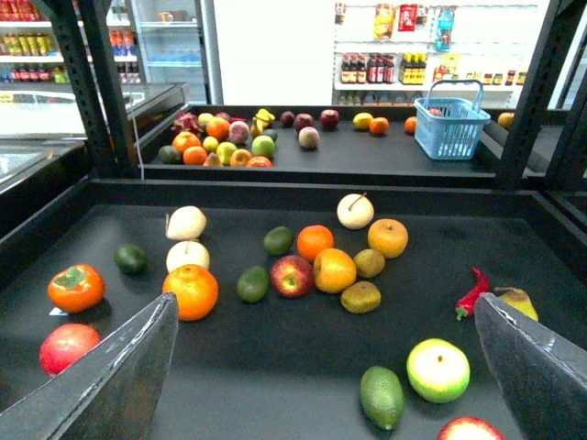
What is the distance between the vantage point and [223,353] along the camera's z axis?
1.955 feet

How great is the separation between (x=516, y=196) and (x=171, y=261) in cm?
84.9

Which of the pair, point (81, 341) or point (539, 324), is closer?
point (539, 324)

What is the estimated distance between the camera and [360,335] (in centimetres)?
62.6

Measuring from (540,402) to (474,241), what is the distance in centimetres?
87.3

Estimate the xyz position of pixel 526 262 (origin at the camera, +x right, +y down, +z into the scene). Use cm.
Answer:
(51.6, 8.5, 80.1)

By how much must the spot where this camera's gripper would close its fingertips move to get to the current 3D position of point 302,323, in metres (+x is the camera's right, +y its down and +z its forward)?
(0.007, 0.153, 0.549)

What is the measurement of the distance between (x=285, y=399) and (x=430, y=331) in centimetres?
28.0

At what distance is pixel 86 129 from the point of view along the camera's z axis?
3.255 feet

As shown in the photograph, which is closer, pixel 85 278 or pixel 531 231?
pixel 85 278

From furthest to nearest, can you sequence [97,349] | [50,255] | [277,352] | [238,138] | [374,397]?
[238,138] > [50,255] > [277,352] > [374,397] > [97,349]

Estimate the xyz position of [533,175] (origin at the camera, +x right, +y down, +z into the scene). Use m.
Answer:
(0.655, -0.134, 0.990)

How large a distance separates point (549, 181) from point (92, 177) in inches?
50.36

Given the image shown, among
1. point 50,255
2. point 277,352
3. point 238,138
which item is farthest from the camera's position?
point 238,138

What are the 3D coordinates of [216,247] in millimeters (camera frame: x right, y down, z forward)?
(-177, 54, 842)

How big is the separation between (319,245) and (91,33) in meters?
0.755

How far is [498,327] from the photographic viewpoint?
90 mm

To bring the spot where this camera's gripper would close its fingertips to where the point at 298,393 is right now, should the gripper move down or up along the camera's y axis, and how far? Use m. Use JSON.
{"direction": "down", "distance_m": 0.226}

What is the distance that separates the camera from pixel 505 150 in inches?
37.44

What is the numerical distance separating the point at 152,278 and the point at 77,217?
36.2 cm

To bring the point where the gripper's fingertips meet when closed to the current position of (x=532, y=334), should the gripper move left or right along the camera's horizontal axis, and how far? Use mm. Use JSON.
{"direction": "right", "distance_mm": 45}

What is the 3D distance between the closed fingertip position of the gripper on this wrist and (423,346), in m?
0.496

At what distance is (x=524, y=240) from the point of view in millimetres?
868

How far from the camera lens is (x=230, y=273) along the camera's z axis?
76.3 centimetres

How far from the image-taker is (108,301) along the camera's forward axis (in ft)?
2.280

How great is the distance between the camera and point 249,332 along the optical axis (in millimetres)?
631
